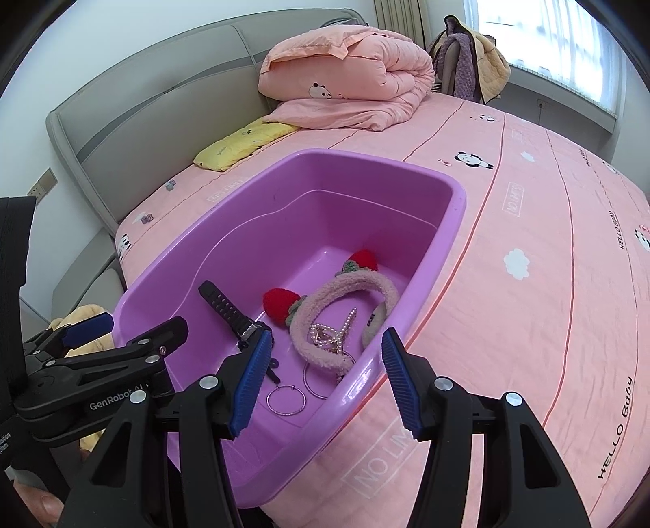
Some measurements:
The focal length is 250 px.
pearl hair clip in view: YES
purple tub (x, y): (345, 219)
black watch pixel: (226, 307)
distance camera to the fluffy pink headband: 36.3 centimeters
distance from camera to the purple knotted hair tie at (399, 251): can't see any purple knotted hair tie
